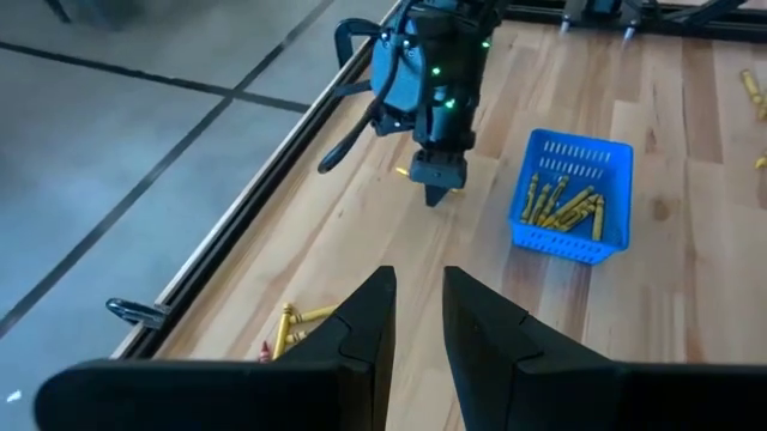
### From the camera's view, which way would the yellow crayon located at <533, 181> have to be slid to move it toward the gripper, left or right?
left

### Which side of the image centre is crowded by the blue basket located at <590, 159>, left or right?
right

